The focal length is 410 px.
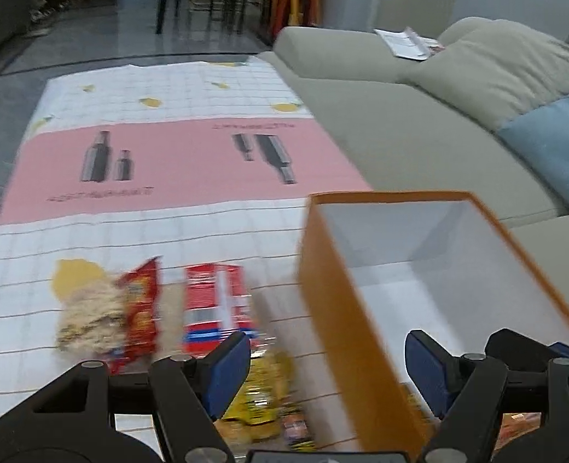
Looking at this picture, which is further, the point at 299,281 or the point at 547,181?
the point at 547,181

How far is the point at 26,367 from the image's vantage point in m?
0.322

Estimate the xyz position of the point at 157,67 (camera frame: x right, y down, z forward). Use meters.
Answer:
(-0.346, -0.434, 0.994)

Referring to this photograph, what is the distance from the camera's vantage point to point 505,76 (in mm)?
890

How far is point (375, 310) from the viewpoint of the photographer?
0.434 metres

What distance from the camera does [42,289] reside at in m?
0.400

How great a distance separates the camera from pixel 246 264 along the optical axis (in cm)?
47.0

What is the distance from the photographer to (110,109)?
76.7 centimetres

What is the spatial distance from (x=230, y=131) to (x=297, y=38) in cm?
60.8

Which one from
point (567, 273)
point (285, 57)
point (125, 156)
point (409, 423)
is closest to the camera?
point (409, 423)

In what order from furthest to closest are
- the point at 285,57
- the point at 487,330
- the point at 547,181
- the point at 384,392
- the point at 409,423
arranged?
the point at 285,57 > the point at 547,181 > the point at 487,330 > the point at 384,392 > the point at 409,423

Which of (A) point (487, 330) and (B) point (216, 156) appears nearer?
(A) point (487, 330)

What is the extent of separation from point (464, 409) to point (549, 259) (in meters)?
0.596

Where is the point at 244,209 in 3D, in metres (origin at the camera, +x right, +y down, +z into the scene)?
(-0.054, -0.030, 0.552)

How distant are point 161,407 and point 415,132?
846mm

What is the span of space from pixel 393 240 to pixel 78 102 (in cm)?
73.5

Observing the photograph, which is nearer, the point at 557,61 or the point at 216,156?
the point at 216,156

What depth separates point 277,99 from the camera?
2.909ft

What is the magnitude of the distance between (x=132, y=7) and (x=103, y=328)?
451.8 centimetres

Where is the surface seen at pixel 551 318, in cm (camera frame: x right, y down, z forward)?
(25.5, 8.4, 32.8)

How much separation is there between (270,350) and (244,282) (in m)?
0.132

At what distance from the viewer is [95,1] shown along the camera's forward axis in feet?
13.044

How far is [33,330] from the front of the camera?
357 mm
